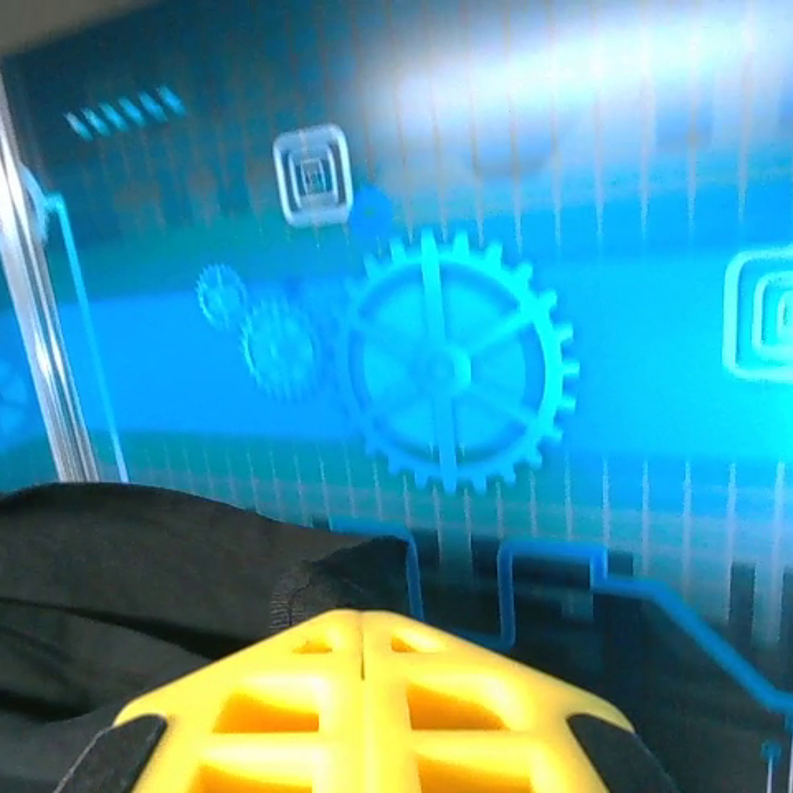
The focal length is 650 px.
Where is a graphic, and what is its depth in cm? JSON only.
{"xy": [456, 370], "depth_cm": 69.6}
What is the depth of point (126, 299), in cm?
88.3
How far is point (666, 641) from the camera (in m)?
0.67
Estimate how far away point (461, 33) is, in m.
0.59
